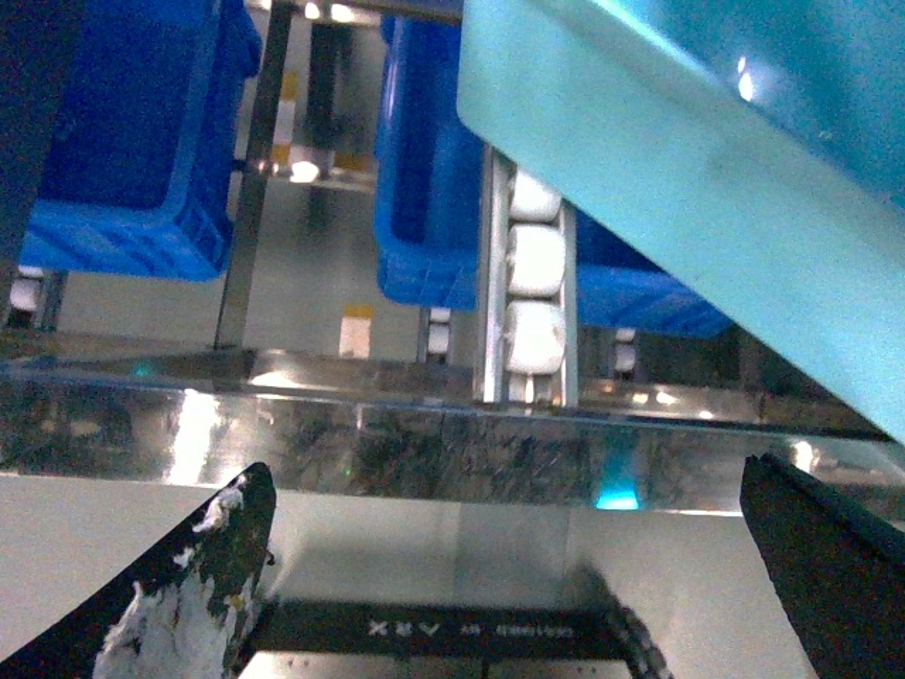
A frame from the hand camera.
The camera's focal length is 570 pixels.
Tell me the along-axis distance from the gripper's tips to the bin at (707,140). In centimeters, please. 10.5 cm from the fingertips.
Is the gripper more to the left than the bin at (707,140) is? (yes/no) Yes.
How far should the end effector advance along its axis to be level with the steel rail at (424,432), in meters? 0.102 m from the fingertips.
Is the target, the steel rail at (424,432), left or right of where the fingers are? Confirmed: left.
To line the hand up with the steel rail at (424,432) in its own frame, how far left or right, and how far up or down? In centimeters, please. It's 2.3 cm to the left and 7.1 cm down in the gripper's frame.
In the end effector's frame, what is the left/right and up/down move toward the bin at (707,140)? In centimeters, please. In the tool frame, pointing the fingers straight at the bin at (707,140) calls for a shift of 6.6 cm to the right and 3.9 cm up.
